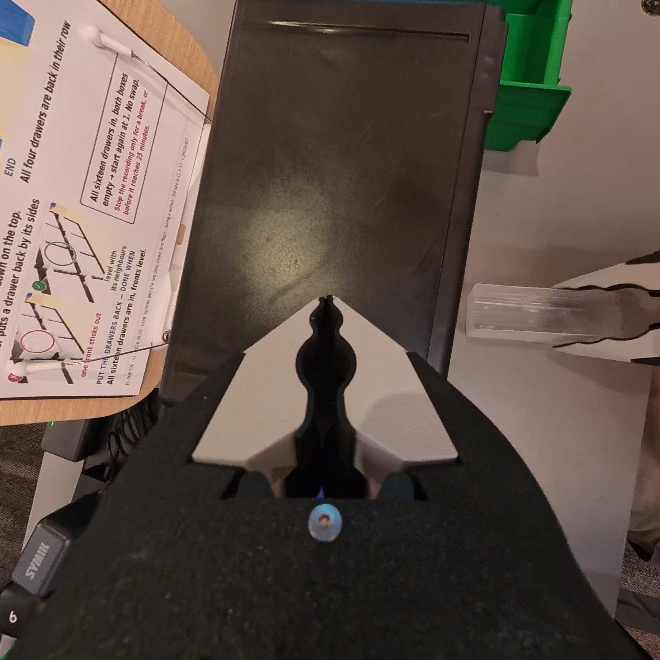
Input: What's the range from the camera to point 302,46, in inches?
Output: 6.4 in
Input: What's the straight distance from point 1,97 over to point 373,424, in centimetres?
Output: 28.5 cm
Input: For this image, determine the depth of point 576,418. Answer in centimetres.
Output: 33.7 cm
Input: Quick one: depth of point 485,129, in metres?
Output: 0.152 m
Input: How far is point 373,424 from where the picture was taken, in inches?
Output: 2.8 in
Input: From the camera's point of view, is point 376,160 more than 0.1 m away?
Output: yes
